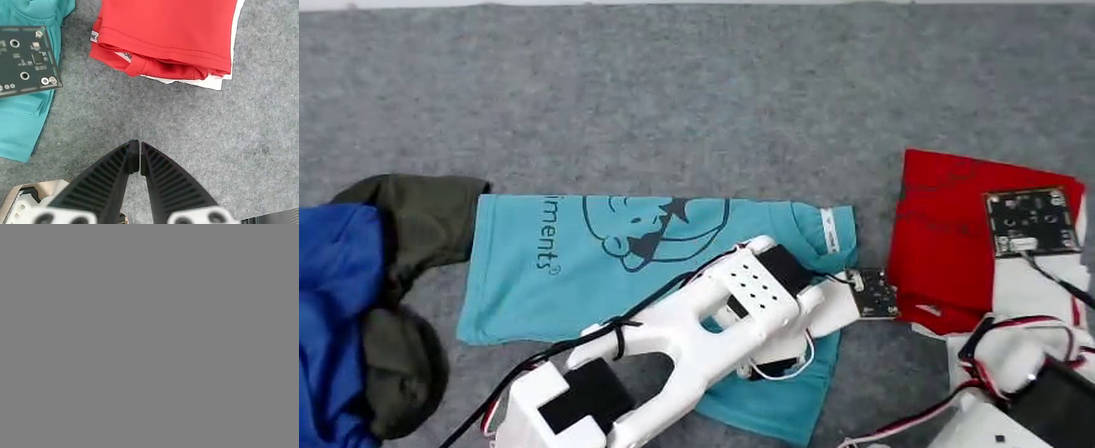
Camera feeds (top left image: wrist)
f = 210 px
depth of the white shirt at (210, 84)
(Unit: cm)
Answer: Somewhere near 27.0 cm.
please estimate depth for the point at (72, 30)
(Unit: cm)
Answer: Estimated at 23.4 cm.
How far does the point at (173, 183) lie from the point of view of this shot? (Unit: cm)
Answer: I'd say 9.4 cm.
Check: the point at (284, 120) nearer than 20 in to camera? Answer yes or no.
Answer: Yes.
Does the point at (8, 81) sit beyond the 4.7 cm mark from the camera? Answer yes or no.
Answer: Yes.
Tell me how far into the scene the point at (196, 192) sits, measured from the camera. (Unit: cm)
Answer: It's 8.8 cm away.
